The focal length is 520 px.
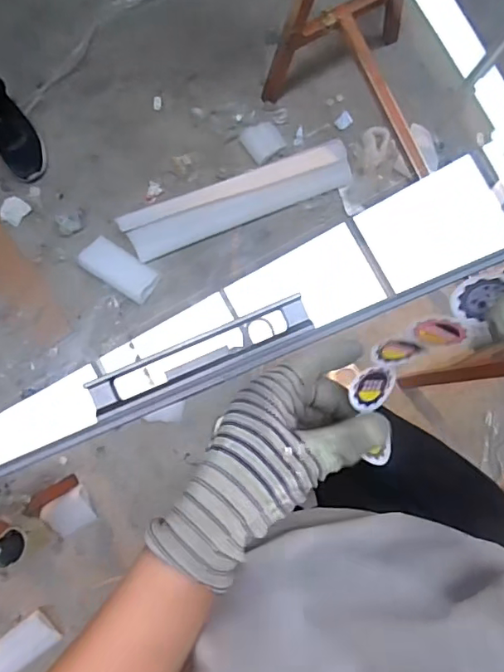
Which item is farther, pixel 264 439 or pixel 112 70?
pixel 112 70

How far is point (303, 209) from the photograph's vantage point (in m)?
1.321

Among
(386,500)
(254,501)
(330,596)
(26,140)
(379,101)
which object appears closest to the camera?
(254,501)

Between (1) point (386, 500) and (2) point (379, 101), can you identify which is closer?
(1) point (386, 500)

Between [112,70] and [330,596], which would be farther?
[112,70]

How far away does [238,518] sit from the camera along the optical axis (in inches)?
10.22

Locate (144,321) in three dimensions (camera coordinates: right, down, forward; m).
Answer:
(-0.270, -0.037, 1.313)

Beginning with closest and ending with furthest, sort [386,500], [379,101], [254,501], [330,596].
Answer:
[254,501] → [330,596] → [386,500] → [379,101]

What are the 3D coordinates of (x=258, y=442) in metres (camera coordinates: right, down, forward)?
(0.003, 0.056, 0.274)

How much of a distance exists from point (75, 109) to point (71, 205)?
0.258m

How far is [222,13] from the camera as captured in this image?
52.70 inches

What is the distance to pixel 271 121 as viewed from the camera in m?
1.342

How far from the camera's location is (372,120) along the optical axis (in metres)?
1.366

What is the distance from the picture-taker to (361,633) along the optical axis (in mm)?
274

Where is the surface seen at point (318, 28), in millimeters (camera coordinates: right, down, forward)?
(145, -665, 1129)

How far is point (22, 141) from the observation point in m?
1.282

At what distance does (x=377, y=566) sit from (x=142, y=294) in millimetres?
1036

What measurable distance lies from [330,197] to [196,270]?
390 millimetres

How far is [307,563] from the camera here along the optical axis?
0.347m

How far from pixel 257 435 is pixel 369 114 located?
129.3cm

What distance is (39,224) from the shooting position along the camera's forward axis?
132.5 centimetres

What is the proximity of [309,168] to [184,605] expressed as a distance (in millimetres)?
1146

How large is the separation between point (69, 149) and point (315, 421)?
4.128 feet
